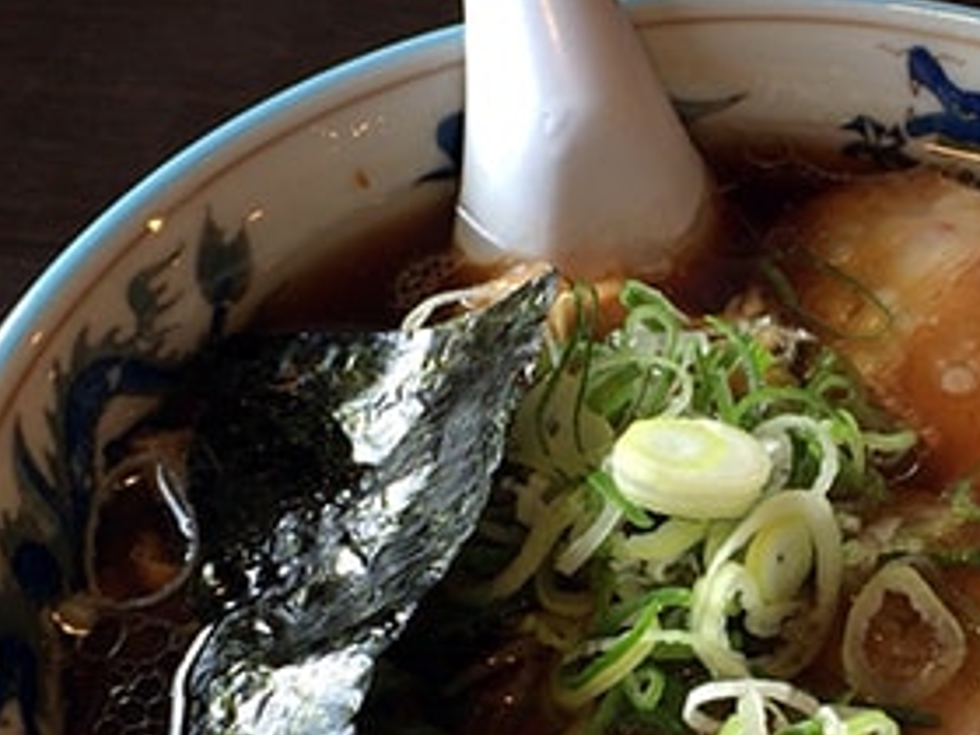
* **the sliced green onion @ <691, 467> size along longest axis:** 1.9 cm
